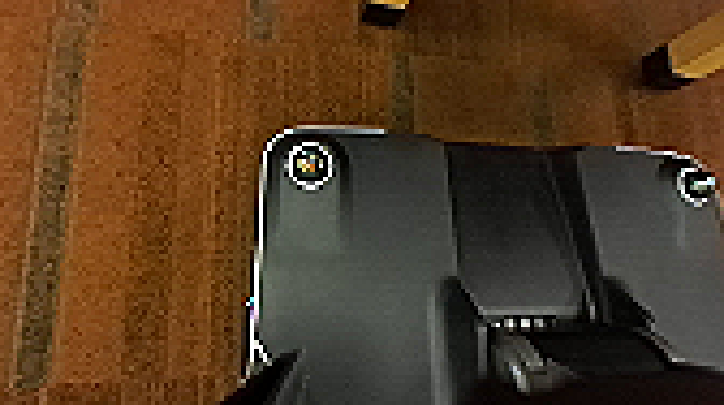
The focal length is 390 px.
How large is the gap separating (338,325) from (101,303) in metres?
0.46

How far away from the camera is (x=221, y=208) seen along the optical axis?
0.70 metres

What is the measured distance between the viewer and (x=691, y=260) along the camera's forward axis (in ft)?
1.68

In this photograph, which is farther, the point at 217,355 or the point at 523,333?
the point at 217,355

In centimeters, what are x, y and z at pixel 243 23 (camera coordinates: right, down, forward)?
(-23.5, -35.7, 77.8)

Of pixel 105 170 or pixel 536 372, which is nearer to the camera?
pixel 536 372

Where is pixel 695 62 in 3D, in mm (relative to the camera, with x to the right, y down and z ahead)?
(730, -307, 854)

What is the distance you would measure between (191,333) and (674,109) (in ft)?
3.88

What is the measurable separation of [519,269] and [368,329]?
0.21m

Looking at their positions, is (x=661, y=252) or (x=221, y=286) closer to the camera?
(x=661, y=252)

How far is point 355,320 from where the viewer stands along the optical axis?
421 mm

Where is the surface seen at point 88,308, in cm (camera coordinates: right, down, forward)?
(-44.7, 17.3, 63.9)

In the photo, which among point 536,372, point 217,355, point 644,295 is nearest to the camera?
point 536,372

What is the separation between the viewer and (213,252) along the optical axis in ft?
2.26

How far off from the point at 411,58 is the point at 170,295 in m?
0.66

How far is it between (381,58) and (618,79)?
1.929 feet

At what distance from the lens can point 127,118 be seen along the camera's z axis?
27.73 inches

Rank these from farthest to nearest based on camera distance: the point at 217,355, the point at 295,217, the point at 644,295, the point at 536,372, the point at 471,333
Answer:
the point at 217,355, the point at 644,295, the point at 295,217, the point at 471,333, the point at 536,372

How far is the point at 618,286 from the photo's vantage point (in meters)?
0.48

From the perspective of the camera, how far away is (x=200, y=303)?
2.200 ft

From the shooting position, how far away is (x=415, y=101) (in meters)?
0.83

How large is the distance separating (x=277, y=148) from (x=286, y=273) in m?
0.14

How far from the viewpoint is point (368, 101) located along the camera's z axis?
0.80m
